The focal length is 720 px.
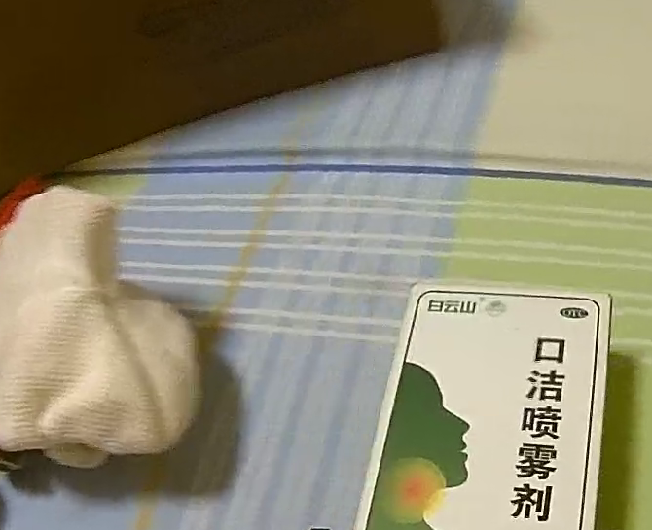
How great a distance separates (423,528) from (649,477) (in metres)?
0.081

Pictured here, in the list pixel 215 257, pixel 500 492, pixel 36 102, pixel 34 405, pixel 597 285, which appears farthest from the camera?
pixel 36 102

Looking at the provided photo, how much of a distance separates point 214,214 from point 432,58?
0.117 m

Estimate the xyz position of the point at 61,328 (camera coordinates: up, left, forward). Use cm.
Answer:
(-1.6, 7.7, 20.1)

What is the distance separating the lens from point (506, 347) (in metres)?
0.156

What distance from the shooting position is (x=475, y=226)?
0.251m

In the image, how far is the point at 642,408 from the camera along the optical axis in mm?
192

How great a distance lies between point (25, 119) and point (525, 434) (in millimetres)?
271

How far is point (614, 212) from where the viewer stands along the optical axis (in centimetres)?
23.8

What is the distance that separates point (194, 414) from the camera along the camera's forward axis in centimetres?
23.5

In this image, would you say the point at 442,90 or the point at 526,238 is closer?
the point at 526,238

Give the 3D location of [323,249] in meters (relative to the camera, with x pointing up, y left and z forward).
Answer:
(0.006, 0.001, 0.263)

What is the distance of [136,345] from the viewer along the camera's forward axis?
198 millimetres

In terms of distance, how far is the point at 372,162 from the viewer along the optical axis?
0.284m

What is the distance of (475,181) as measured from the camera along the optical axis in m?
0.263

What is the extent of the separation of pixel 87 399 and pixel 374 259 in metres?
0.111

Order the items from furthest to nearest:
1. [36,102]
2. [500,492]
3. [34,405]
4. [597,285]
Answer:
[36,102] → [597,285] → [34,405] → [500,492]

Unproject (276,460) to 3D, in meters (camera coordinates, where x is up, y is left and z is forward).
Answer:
(-0.059, 0.016, 0.216)

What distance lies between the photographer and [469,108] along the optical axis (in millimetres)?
288

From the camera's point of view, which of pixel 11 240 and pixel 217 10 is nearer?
pixel 11 240

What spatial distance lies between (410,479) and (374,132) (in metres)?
0.179

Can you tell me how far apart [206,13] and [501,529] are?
23.6 centimetres

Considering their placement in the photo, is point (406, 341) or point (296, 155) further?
point (296, 155)
